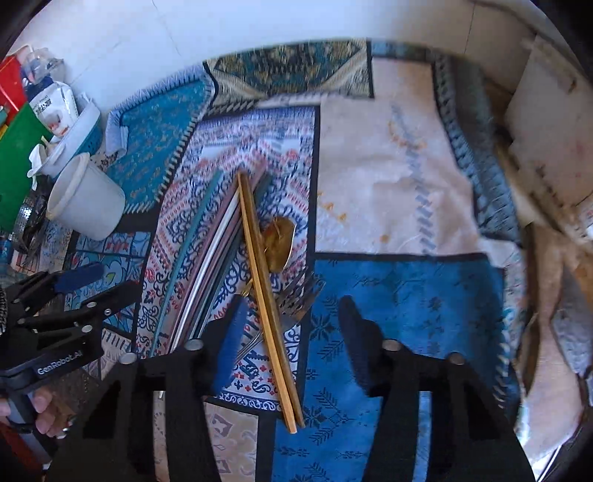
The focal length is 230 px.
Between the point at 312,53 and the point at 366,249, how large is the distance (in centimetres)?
27.3

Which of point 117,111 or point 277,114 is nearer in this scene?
point 277,114

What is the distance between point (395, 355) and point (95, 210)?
310 mm

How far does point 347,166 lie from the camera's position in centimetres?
20.8

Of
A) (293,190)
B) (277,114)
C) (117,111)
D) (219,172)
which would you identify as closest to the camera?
(293,190)

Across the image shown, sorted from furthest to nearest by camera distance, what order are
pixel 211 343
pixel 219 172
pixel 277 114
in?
pixel 277 114
pixel 219 172
pixel 211 343

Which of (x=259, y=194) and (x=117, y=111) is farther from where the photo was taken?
(x=117, y=111)

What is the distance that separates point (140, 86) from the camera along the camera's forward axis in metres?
0.287

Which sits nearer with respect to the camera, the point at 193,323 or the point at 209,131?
the point at 193,323

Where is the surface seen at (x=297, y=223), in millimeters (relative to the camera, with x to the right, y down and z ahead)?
(6, -18, 195)

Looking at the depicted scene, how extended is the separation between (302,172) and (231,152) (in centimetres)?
8.9

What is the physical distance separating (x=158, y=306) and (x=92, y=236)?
154 millimetres

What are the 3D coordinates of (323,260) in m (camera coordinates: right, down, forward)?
(0.027, 0.013, 0.182)

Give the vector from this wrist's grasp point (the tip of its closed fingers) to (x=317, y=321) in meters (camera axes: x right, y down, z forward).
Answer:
(0.020, 0.022, 0.038)

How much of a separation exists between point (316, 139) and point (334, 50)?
154 millimetres

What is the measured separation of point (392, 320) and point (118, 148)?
0.441 metres

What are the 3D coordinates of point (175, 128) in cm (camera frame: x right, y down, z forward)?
(-17.3, -17.6, 28.3)

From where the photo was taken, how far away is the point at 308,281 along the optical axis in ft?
0.587

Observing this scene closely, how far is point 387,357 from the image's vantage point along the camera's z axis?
0.070 m

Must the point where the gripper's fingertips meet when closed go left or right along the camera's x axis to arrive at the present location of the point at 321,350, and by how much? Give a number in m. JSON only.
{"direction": "right", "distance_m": 0.023}

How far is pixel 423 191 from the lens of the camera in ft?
0.615

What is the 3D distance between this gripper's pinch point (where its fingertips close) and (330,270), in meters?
0.061

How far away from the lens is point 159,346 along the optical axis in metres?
0.177

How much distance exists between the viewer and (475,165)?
192mm

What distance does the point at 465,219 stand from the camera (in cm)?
16.8

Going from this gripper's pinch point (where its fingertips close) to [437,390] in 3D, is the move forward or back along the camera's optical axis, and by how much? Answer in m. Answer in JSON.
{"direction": "back", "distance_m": 0.072}

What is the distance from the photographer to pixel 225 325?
0.091 m
